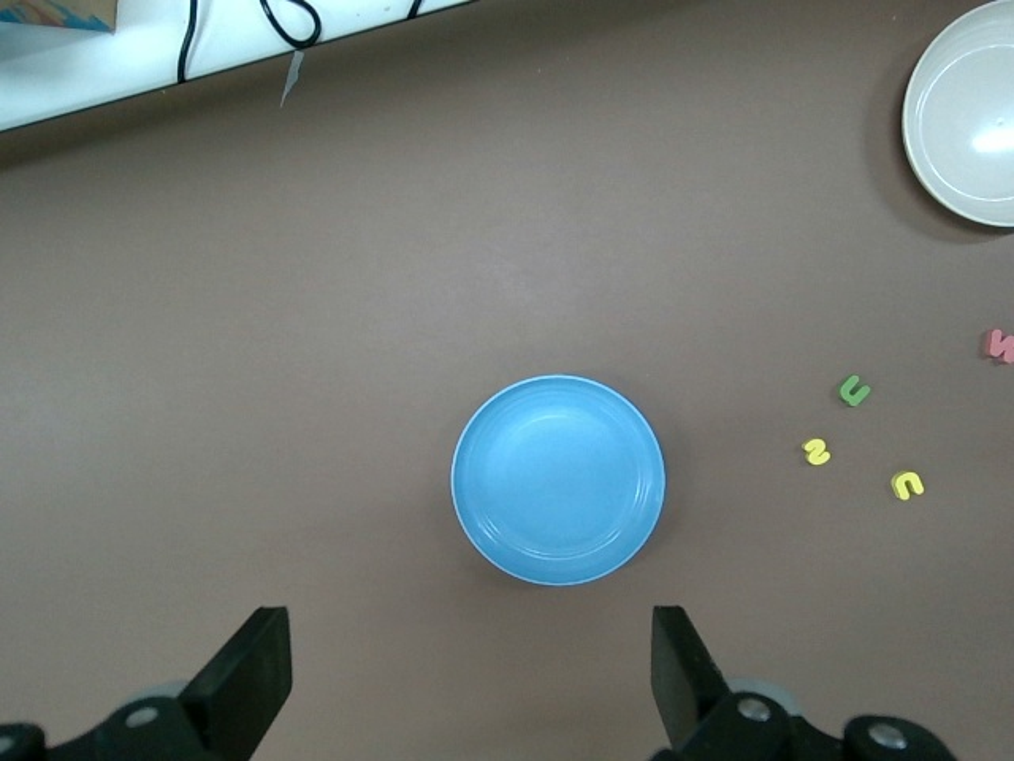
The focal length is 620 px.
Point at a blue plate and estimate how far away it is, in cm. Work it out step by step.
Position in the image: (558, 474)
Endpoints: (452, 480), (664, 480)
Size in pixels = 664 − 452 = 212 px
Real size ≈ 19.7 cm
Depth = focal length × real size ÷ size in pixels = 620 × 19.7 ÷ 212 = 57.6 cm
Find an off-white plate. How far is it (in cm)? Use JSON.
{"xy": [959, 99], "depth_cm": 55.7}
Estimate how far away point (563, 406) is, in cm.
58.2
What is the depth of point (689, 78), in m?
0.57
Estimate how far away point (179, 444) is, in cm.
60.6
